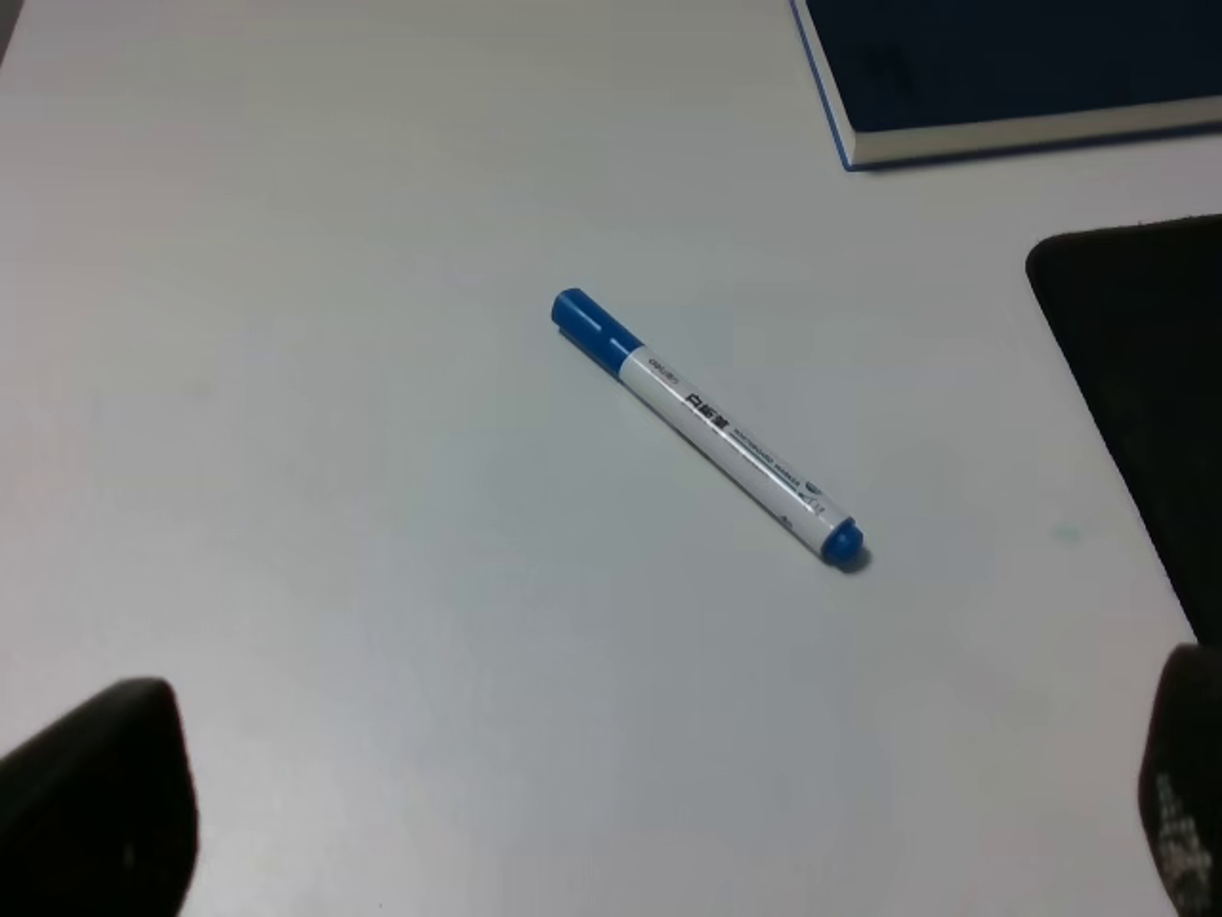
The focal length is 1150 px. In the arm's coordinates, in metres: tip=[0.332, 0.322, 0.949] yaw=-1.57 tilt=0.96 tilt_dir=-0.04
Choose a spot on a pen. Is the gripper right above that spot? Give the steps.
Pen: pixel (707, 426)
Where the gripper would land: below the image
Error right in the image ≈ 0.038 m
Error up in the image ≈ 0.172 m
Image right, in the arm's axes = (cos(yaw), sin(yaw)) = (cos(-1.57), sin(-1.57)) = (0.001, -1.000)
Image up, in the arm's axes = (-sin(yaw), cos(yaw)) = (1.000, 0.001)
Move = error right × image right + error up × image up = 0.038 × (0.001, -1.000) + 0.172 × (1.000, 0.001) = (0.172, -0.038) m
Target = tip + move = (0.332, 0.322) + (0.172, -0.038) = (0.504, 0.284) m
Distance to move = √(0.172² + (-0.038)²) = 0.176 m
Lined up (within 0.02 m)? 0.176 ≥ 0.02, so no
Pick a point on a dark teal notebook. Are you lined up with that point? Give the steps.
Dark teal notebook: pixel (1012, 65)
Where the gripper would land: below the image
Error right in the image ≈ 0.173 m
Error up in the image ≈ 0.353 m
Image right, in the arm's axes = (cos(yaw), sin(yaw)) = (cos(-1.57), sin(-1.57)) = (0.001, -1.000)
Image up, in the arm's axes = (-sin(yaw), cos(yaw)) = (1.000, 0.001)
Move = error right × image right + error up × image up = 0.173 × (0.001, -1.000) + 0.353 × (1.000, 0.001) = (0.353, -0.173) m
Target = tip + move = (0.332, 0.322) + (0.353, -0.173) = (0.685, 0.149) m
Distance to move = √(0.353² + (-0.173)²) = 0.393 m
Lined up (within 0.02 m)? 0.393 ≥ 0.02, so no
